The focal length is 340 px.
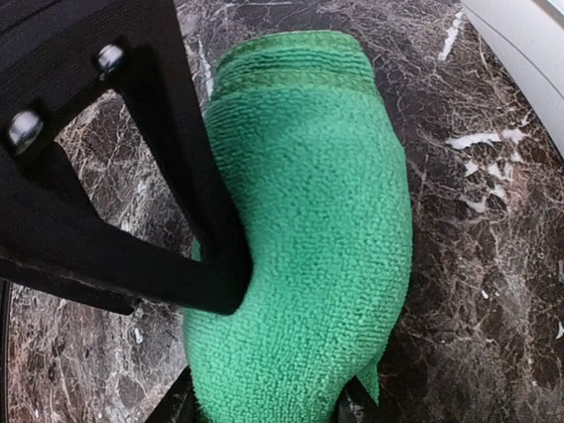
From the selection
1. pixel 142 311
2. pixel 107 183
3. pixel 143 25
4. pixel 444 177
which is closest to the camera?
pixel 143 25

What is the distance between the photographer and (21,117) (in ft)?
0.13

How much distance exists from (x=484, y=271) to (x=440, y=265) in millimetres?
18

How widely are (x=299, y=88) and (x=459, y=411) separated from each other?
11.7cm

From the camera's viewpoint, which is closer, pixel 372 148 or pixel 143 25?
pixel 143 25

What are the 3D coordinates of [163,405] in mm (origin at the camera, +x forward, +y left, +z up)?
(68, 28, -46)

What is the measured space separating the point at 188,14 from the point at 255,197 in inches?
10.38

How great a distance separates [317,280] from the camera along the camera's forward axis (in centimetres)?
7.4

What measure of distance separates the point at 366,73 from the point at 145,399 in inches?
6.25

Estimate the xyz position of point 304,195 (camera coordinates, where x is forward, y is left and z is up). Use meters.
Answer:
(0.076, -0.005, 0.004)

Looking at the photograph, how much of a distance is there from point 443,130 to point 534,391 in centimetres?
11.5

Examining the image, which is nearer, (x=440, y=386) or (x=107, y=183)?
(x=440, y=386)

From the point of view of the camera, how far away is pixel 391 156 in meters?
0.08

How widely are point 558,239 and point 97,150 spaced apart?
0.27 meters

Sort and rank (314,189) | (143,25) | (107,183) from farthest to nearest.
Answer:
(107,183) → (314,189) → (143,25)

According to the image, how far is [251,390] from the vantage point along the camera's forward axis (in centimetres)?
6.9

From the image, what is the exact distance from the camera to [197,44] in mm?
232

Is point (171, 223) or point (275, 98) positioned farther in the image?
point (171, 223)

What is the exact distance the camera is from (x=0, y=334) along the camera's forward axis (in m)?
0.18

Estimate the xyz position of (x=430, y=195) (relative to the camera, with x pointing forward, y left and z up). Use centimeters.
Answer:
(13.1, -6.1, 0.7)

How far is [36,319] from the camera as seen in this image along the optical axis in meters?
0.18

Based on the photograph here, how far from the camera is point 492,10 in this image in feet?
0.35

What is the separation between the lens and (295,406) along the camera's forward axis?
0.226 ft
